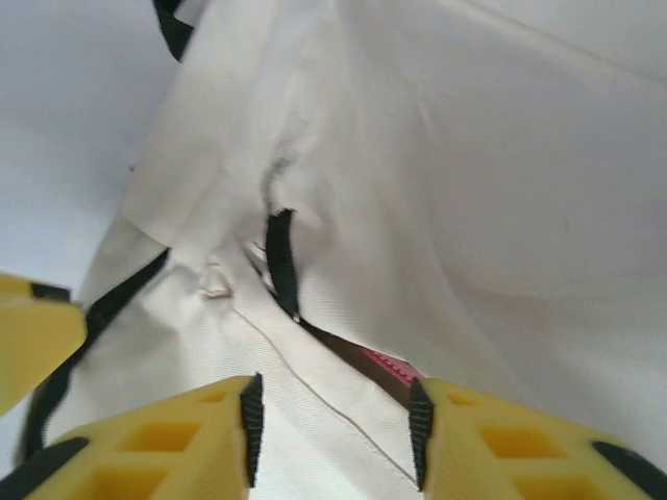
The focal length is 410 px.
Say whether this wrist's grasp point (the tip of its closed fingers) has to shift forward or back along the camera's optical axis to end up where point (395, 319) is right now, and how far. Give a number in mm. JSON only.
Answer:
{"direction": "forward", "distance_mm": 75}

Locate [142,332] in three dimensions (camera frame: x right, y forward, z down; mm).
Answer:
(-98, 212, 44)

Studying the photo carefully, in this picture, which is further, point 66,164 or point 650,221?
point 66,164

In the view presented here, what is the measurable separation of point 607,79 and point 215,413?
0.177m

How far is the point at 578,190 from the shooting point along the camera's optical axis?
6.24 inches

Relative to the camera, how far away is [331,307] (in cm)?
17.1

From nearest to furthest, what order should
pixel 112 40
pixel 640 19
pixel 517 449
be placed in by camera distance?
pixel 517 449
pixel 640 19
pixel 112 40

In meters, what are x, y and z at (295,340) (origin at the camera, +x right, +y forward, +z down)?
(-0.015, 0.180, 0.040)

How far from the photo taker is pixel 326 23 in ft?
0.620

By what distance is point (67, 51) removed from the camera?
290 millimetres

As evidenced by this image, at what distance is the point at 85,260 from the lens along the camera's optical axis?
286 mm

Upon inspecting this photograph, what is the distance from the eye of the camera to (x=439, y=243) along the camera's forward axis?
174 mm

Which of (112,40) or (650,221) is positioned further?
(112,40)

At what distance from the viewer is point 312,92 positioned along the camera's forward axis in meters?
0.186

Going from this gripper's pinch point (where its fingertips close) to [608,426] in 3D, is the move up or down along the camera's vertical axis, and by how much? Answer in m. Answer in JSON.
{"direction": "down", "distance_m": 0.033}

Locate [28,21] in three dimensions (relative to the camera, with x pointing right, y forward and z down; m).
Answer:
(-0.221, 0.297, -0.167)

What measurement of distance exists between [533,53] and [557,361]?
0.407 ft

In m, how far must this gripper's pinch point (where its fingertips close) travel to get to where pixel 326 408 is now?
0.090

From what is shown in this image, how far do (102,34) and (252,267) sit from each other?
0.723 ft

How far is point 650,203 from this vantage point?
14.9cm

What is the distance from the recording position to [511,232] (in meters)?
0.166

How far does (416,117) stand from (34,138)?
282 millimetres

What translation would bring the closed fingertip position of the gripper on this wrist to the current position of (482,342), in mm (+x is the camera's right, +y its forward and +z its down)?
(61, 73, 4)

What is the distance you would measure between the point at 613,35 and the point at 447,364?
14.0 centimetres

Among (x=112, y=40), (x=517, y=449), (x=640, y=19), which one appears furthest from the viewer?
(x=112, y=40)

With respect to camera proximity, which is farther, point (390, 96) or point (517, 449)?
point (390, 96)

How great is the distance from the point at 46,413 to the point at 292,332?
13.4cm
